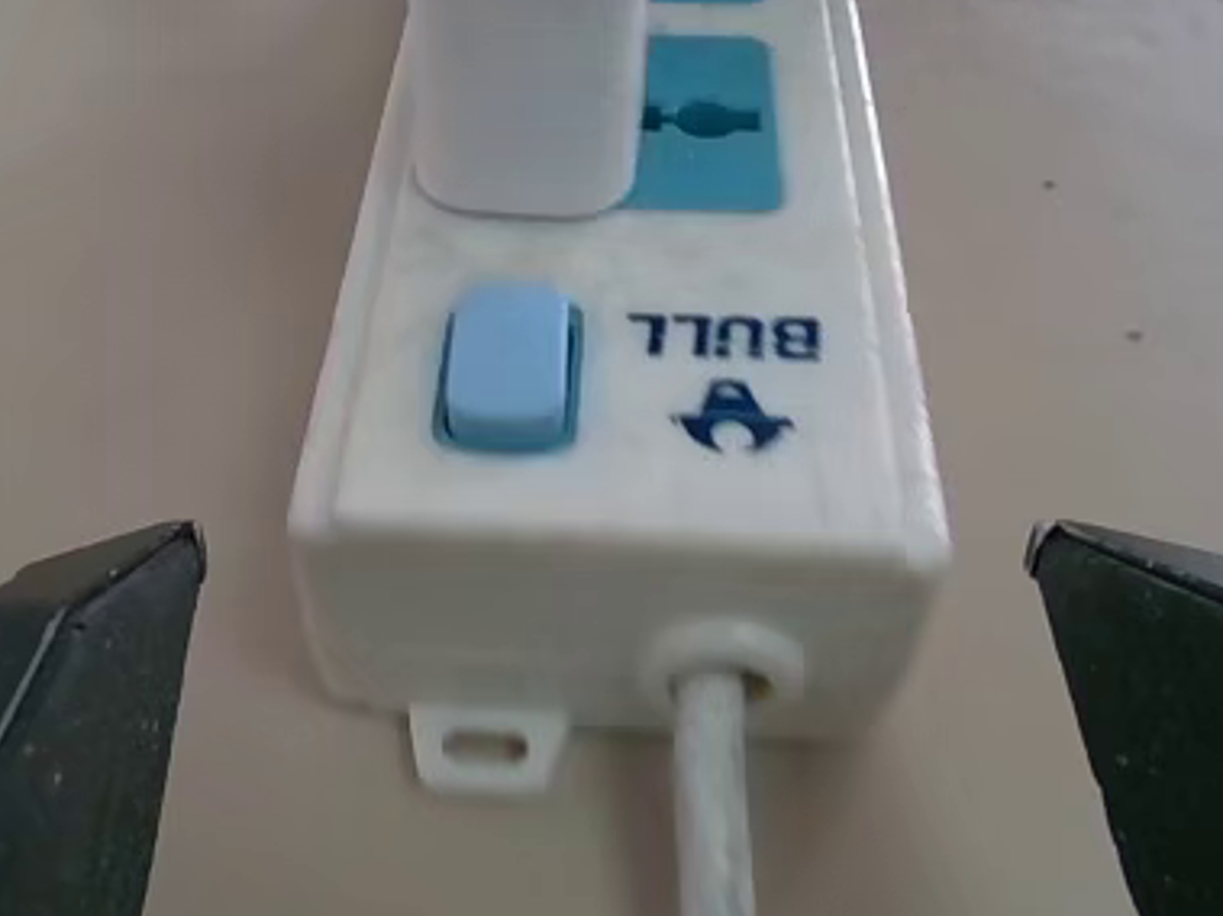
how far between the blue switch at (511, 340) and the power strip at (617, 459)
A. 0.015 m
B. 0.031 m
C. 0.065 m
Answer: A.
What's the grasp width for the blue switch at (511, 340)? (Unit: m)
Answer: 0.012 m.
